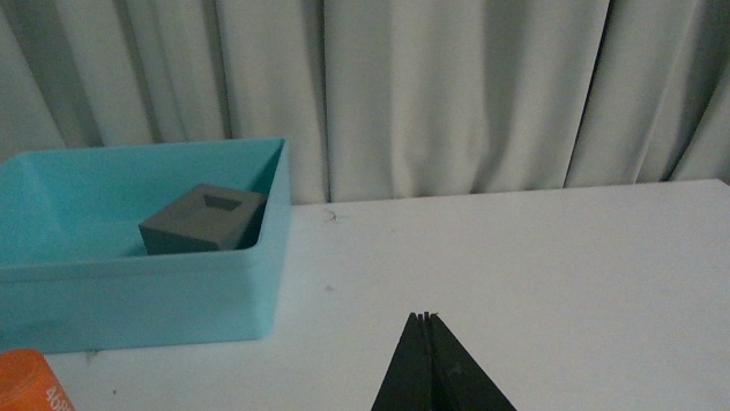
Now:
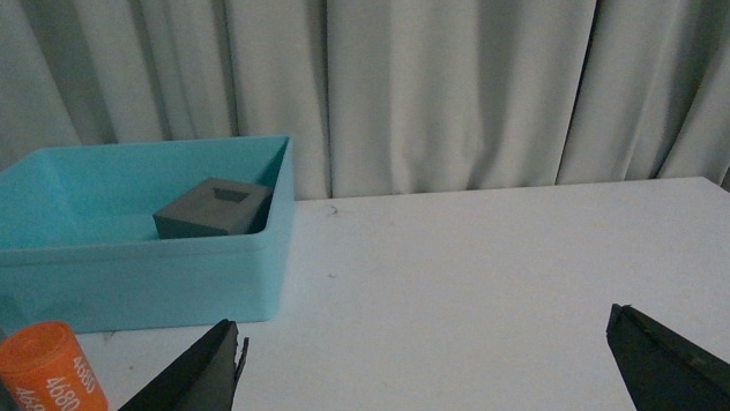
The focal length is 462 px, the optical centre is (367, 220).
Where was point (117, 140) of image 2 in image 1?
[103, 141]
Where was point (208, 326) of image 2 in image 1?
[197, 345]
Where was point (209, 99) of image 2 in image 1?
[200, 100]
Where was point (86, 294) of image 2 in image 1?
[66, 313]
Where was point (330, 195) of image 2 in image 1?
[328, 199]
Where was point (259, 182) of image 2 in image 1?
[252, 189]
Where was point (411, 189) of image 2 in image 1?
[413, 193]
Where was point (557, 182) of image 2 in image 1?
[566, 185]
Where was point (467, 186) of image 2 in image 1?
[471, 189]
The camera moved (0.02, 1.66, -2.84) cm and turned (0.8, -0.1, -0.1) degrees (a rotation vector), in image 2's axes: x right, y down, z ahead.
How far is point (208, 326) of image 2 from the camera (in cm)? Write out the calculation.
Same point in image 1: (197, 345)
Lens distortion: small
Without the rotation = (197, 345) rotated by (-0.8, 0.1, 0.1) degrees = (197, 352)
Parallax in y = 352 − 326 = 26 px
Pixels from centre = 352 − 220 = 132 px
Depth = (focal length × move down − pixels from centre × move ahead) ÷ parallax = (462 × 1.66 − 132 × (-2.84)) ÷ 26 = (766.92 − (-374.88)) ÷ 26 = 1141.8 ÷ 26 = 43.9 cm
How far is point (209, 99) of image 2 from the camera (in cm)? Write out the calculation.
Same point in image 1: (200, 100)
Lens distortion: small
Without the rotation = (200, 100) rotated by (-0.8, 0.1, 0.1) degrees = (202, 107)
Parallax in y = 107 − 99 = 8 px, too small to triangulate
Depth ≈ 55.9 cm
